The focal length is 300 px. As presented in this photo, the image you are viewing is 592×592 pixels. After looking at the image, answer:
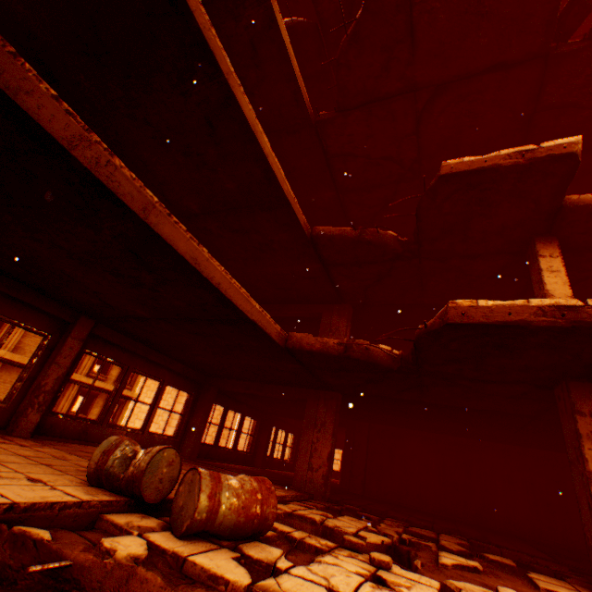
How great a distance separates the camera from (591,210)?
5375 mm

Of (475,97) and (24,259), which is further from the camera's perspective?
(475,97)

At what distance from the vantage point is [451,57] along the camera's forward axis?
6.30m

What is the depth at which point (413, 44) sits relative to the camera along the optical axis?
6254mm

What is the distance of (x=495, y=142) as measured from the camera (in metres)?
7.63

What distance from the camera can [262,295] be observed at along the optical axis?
11008 mm

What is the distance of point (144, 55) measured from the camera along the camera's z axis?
4621 millimetres

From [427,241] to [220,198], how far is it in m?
5.02

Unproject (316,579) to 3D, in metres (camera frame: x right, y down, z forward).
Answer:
(0.16, 2.24, 2.34)

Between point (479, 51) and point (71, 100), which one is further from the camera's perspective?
point (479, 51)

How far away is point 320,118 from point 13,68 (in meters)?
7.08

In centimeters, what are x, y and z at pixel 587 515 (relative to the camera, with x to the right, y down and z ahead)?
(407, 306, 412)

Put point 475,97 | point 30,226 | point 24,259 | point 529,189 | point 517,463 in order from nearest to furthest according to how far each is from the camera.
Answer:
point 30,226
point 24,259
point 529,189
point 475,97
point 517,463

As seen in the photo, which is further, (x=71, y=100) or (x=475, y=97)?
(x=475, y=97)

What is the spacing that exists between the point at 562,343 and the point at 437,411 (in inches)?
207

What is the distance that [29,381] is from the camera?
6.20 metres

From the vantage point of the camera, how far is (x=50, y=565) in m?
1.96

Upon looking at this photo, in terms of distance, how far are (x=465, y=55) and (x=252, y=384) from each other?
10220mm

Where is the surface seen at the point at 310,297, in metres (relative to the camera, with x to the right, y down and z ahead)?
(0.50, 0.05, 10.39)

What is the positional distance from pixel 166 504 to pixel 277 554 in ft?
5.17

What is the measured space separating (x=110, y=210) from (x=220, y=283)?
1684mm

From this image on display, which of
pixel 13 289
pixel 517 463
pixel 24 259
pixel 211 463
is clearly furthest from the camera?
pixel 517 463

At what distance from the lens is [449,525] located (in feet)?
24.5
